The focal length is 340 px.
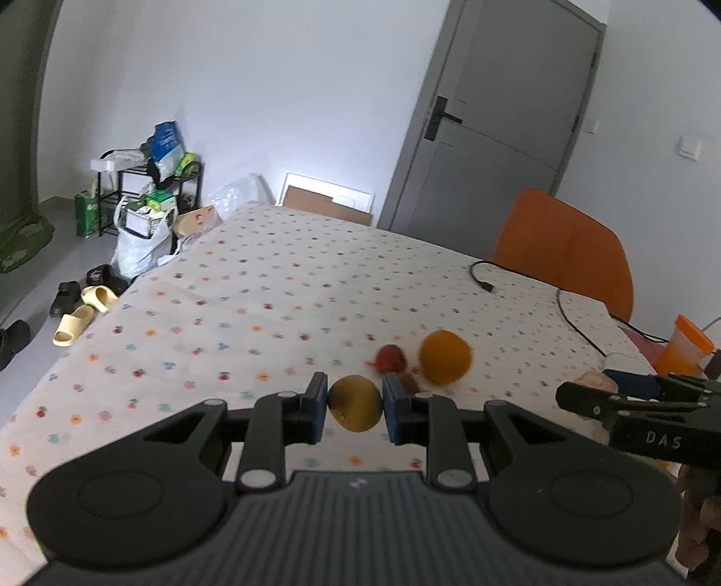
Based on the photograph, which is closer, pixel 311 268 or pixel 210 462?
pixel 210 462

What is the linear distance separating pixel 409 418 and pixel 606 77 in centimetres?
200.0

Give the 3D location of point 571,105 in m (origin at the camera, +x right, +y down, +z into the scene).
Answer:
(1.129, -1.046, 1.297)

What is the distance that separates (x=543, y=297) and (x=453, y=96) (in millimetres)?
1320

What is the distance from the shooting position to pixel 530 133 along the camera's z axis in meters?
1.410

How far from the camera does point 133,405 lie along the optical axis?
6.03 inches

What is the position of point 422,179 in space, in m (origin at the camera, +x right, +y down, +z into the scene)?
(0.315, -0.612, 1.579)

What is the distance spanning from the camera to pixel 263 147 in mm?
1527

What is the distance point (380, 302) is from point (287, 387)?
150mm

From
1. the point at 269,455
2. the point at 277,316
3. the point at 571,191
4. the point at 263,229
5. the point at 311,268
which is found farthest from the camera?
the point at 571,191

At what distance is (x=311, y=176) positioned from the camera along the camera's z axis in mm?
1604

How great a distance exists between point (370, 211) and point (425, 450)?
5.217ft

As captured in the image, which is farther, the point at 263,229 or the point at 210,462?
the point at 263,229

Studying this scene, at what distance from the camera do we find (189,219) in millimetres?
1461

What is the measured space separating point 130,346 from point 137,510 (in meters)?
0.184

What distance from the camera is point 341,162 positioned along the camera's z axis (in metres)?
1.568

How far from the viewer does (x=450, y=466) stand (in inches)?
2.52

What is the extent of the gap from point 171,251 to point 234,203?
396mm

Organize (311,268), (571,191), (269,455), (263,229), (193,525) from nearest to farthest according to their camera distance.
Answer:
(193,525)
(269,455)
(311,268)
(263,229)
(571,191)

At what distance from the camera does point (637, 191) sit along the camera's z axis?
939 mm

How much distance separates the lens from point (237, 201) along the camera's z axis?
1.439 m

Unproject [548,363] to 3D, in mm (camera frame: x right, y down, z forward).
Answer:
(206, 66, 321)

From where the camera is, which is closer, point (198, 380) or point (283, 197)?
point (198, 380)
